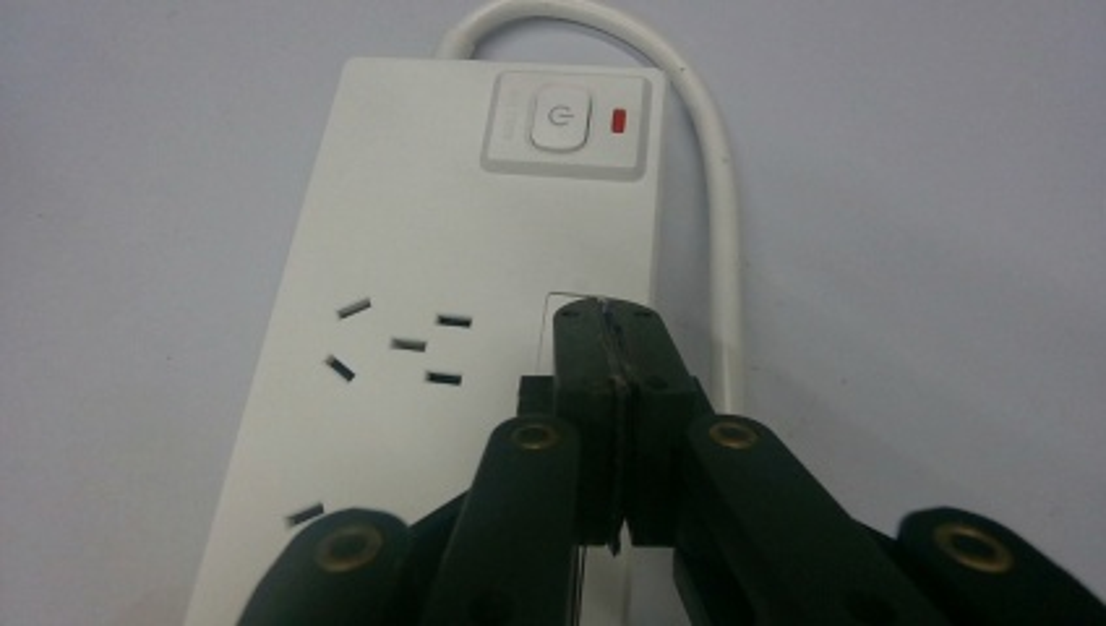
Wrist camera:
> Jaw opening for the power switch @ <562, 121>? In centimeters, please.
1.3 cm
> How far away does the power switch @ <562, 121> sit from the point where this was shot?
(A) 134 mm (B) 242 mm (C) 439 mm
A
